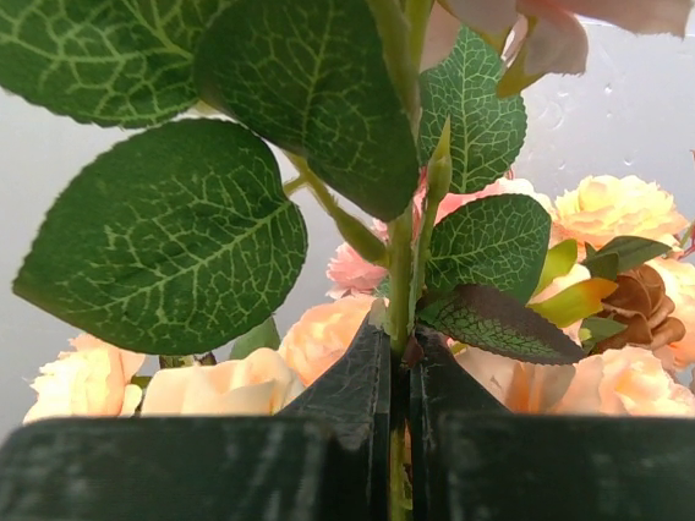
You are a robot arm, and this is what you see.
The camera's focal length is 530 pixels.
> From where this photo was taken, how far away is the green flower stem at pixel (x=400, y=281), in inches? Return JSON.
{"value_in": 4.3}
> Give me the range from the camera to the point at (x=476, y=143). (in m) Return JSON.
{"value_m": 0.114}
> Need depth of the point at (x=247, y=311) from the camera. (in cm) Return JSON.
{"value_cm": 9.5}
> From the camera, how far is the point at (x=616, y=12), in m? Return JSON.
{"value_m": 0.079}
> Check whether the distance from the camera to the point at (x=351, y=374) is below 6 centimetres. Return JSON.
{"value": false}
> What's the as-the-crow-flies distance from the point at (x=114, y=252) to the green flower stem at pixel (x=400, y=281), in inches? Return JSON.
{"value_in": 2.1}
